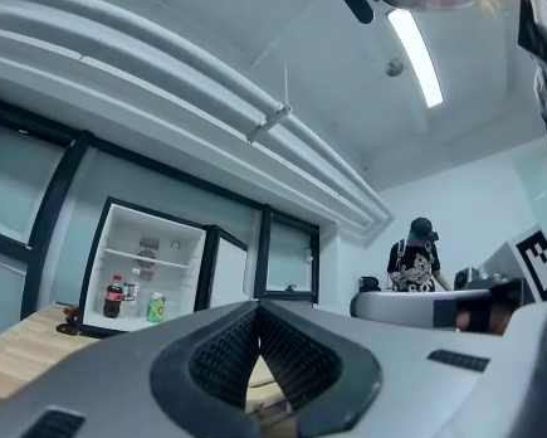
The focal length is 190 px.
What is the true 3D distance from the spot at <374, 126> to the spot at <314, 130>?
A) 1.1 m
B) 1.6 m

A

Quick one: depth of the spot at <171, 184>?
A) 1.9 m
B) 1.3 m

B

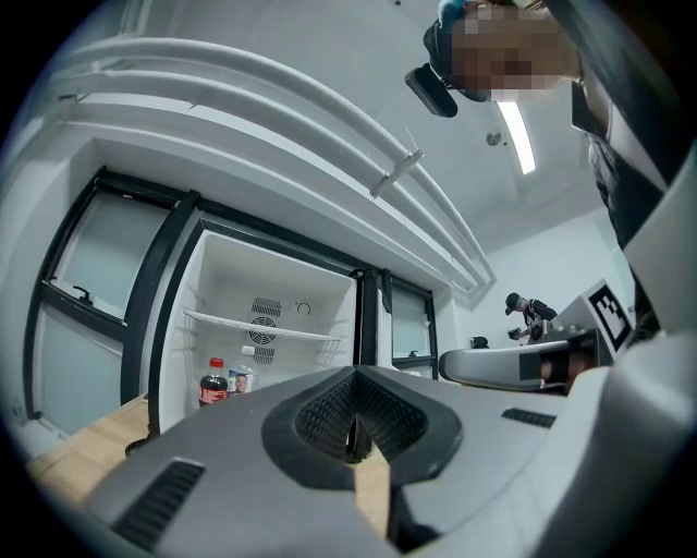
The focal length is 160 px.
What is the true 3D distance from the spot at <328, 291> to the spot at <389, 400>?
A) 0.4 m
B) 0.3 m
C) 0.2 m
D) 0.1 m

A

Quick one: depth of the spot at <404, 353>?
A) 0.9 m
B) 1.5 m
C) 2.6 m
D) 0.5 m

B

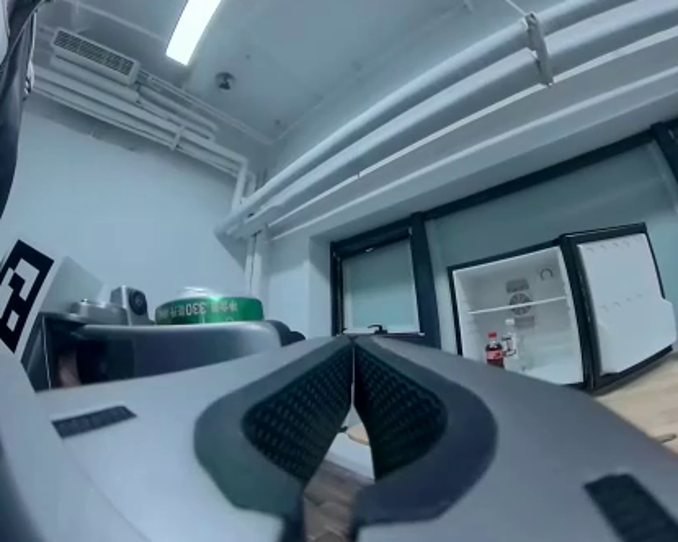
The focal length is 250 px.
What is the true 3D distance from the spot at <278, 22> to the spot at <458, 252>?
A) 2.3 m
B) 5.0 m
C) 3.4 m
D) 7.2 m

A

Quick one: depth of the spot at <486, 332>?
A) 0.5 m
B) 0.9 m

B

